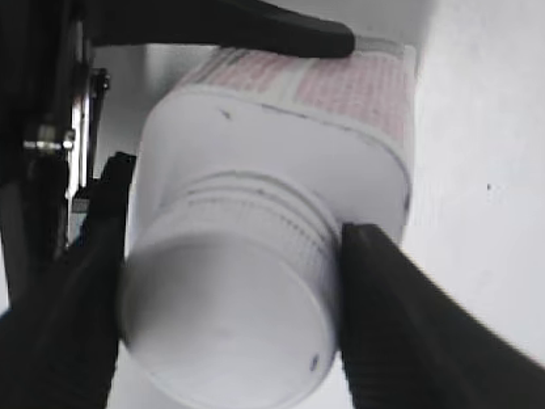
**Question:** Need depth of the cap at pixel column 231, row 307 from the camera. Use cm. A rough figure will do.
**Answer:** Approximately 10 cm.

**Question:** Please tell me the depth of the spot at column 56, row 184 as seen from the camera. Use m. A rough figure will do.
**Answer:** It's about 0.17 m away.

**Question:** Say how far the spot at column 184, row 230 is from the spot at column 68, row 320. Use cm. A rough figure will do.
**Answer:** I get 2 cm.

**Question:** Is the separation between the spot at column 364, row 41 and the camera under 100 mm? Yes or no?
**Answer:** No

